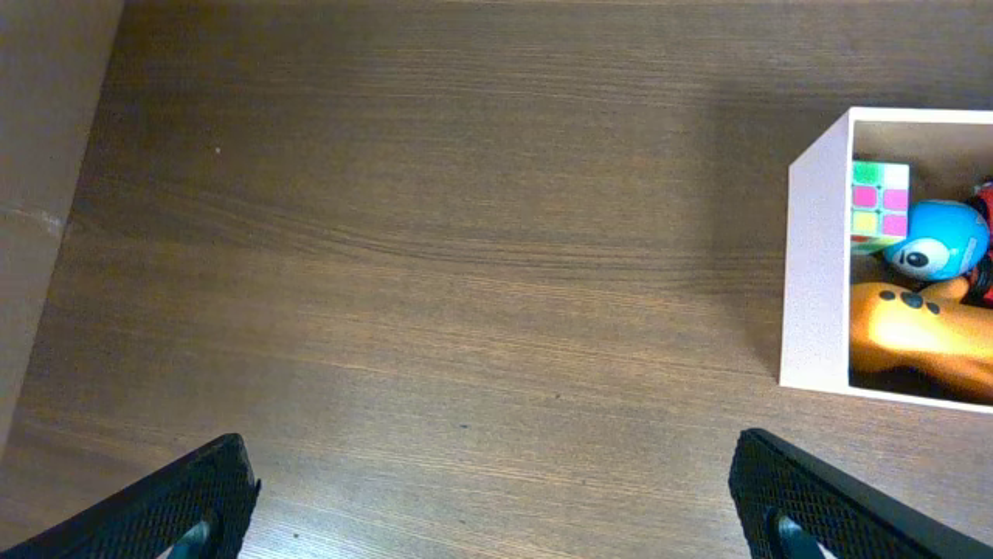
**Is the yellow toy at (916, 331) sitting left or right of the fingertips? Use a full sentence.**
Horizontally, the yellow toy at (916, 331) is offset from the gripper to the right.

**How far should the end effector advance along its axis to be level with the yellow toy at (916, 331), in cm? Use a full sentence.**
Ignoring sideways offset, the yellow toy at (916, 331) is ahead of the fingertips along the gripper's pointing direction by 21.2 centimeters.

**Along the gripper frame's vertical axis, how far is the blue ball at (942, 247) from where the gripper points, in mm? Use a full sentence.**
In the gripper's frame, the vertical correction needed to align with the blue ball at (942, 247) is 61 millimeters down.

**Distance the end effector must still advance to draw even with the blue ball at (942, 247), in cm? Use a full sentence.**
Ignoring sideways offset, the blue ball at (942, 247) is ahead of the fingertips along the gripper's pointing direction by 25.3 centimeters.

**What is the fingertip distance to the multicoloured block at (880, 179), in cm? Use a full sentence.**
Measured at the fingertips, my distance to the multicoloured block at (880, 179) is 39.9 centimeters.

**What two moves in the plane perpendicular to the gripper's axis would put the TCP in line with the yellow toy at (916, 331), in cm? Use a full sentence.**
The in-plane displacement from the gripper axis to the yellow toy at (916, 331) amounts to 27.8 centimeters right and 10.4 centimeters down.

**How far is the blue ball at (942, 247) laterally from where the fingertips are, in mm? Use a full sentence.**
Centering the tool tip on the blue ball at (942, 247) calls for a sideways translation of 311 millimeters right.

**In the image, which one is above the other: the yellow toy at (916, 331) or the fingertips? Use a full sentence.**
In the image, the yellow toy at (916, 331) is above the fingertips.

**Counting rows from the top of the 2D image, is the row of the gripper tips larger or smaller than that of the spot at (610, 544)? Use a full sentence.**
The row number is smaller for the gripper tips.

